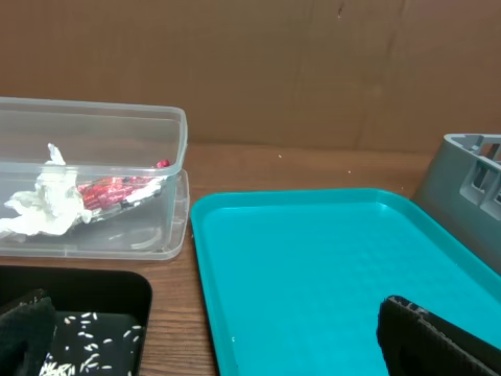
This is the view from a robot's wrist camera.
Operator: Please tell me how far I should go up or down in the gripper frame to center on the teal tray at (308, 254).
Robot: down 15.5 centimeters
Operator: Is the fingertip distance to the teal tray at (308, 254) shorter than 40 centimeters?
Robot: yes
